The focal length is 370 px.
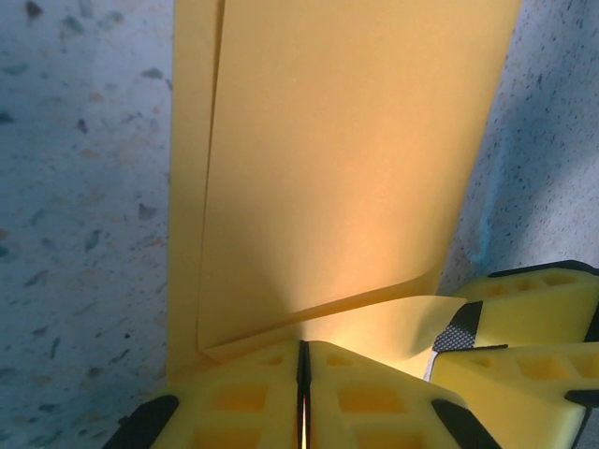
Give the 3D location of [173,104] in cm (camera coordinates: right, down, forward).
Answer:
(-2.0, -1.9, 5.8)

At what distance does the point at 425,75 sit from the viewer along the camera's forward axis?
0.094 meters

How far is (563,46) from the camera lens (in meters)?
0.144

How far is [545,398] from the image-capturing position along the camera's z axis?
90mm

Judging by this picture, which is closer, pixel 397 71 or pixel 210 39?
pixel 210 39

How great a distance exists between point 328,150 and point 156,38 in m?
0.040

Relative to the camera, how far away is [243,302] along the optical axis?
7.9 centimetres

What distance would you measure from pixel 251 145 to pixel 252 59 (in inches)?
0.59

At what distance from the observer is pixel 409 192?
0.346ft

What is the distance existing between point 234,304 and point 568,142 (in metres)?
0.194

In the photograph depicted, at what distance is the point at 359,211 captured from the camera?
3.70 inches

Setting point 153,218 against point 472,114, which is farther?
point 472,114

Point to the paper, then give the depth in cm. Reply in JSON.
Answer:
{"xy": [346, 159], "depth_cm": 8.5}

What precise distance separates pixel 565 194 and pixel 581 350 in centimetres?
14.2

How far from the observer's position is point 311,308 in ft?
0.308

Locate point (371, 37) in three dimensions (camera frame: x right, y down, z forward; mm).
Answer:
(16, -40, 79)

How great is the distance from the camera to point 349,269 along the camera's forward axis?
0.325 feet

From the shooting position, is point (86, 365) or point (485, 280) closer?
point (86, 365)
